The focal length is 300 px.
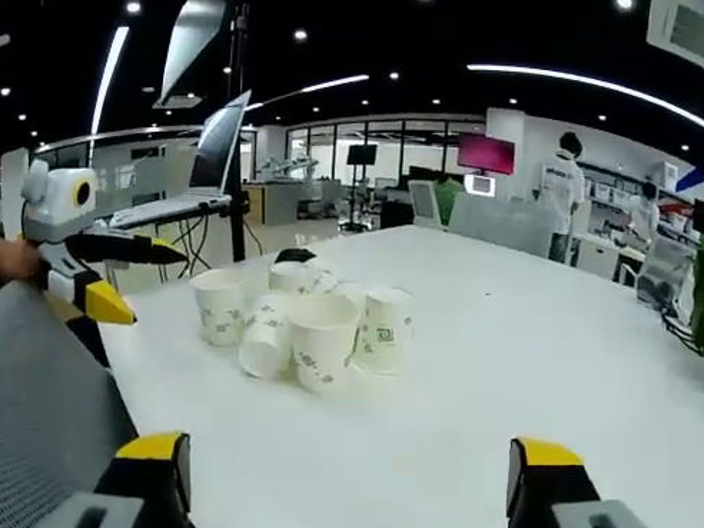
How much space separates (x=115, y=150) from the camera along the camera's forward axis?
4.24 meters

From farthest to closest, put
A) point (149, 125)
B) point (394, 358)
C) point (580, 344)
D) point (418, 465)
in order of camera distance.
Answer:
point (149, 125) → point (580, 344) → point (394, 358) → point (418, 465)

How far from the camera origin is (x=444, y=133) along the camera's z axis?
524.9 centimetres

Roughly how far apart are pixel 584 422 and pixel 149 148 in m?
6.64

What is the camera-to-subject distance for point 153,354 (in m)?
0.32

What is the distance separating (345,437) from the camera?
0.758 feet

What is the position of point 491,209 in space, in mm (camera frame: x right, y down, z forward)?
(569, -233, 1137)

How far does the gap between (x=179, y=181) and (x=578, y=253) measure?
20.219 feet

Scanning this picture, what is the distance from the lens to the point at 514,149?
8.840 feet

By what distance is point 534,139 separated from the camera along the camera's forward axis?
4212 mm

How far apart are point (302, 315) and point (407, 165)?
5.66 m

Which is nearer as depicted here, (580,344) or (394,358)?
(394,358)

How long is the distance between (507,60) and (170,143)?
5.81 metres

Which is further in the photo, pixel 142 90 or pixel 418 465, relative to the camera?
pixel 142 90

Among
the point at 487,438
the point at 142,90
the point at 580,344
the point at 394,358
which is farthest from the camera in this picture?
the point at 142,90

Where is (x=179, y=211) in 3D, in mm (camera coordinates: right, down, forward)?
(-341, -113, 528)

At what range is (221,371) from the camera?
30.5 cm

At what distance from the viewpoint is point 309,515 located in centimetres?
15.2

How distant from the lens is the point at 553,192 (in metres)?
1.94

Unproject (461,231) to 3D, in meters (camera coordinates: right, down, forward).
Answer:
(0.452, -0.143, 1.194)

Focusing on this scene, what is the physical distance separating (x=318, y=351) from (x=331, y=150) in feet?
19.21

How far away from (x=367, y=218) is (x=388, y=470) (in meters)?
5.09

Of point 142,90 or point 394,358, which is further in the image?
point 142,90
